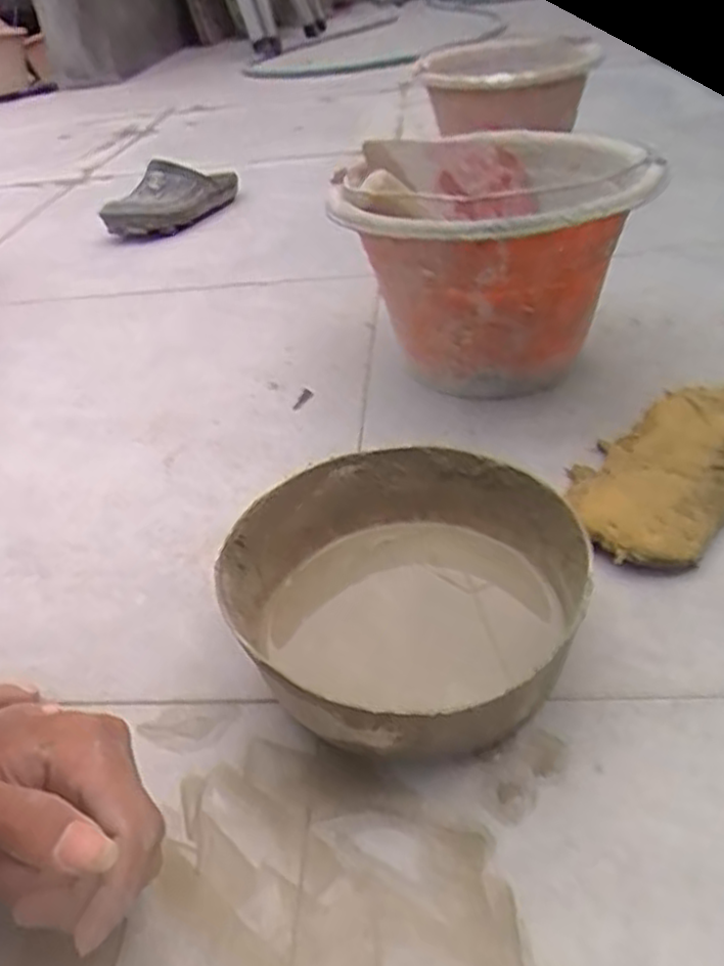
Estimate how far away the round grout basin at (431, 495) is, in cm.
40.7
